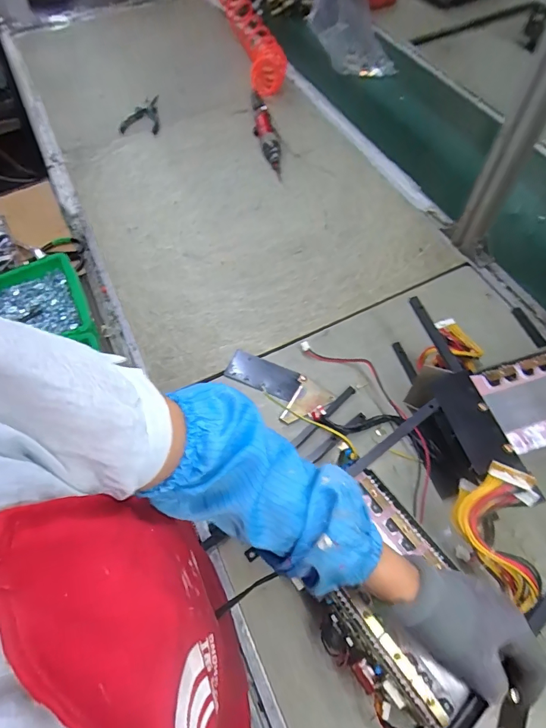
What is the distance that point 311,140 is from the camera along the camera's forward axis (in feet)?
3.06

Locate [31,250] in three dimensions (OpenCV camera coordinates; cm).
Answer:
(-44.0, -20.8, 75.2)

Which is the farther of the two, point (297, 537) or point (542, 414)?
point (542, 414)

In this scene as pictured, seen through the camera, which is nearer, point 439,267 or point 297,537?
point 297,537

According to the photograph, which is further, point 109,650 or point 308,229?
point 308,229

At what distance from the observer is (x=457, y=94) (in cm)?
99.5

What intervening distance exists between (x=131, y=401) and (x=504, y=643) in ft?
1.08

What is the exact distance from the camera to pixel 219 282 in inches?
29.83

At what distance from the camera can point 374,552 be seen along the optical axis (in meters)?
0.32

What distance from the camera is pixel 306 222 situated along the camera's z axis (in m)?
0.82

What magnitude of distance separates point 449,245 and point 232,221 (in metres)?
0.42

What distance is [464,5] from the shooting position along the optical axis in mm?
1257

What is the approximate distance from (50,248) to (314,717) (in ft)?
2.73

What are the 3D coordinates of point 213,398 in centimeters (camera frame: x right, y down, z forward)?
(-4.6, 2.7, 32.2)

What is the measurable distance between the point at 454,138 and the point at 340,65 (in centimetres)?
34.6

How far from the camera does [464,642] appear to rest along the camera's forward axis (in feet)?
0.98

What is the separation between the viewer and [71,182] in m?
0.91

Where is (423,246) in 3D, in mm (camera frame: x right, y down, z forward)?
(282, -220, 772)

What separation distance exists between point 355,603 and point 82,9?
148.6cm

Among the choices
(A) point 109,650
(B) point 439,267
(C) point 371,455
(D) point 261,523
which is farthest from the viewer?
(B) point 439,267

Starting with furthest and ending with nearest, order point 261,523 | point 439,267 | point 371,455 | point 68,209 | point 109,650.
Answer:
point 68,209, point 439,267, point 371,455, point 261,523, point 109,650

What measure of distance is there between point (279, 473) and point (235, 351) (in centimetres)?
38.9

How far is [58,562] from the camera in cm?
17.5
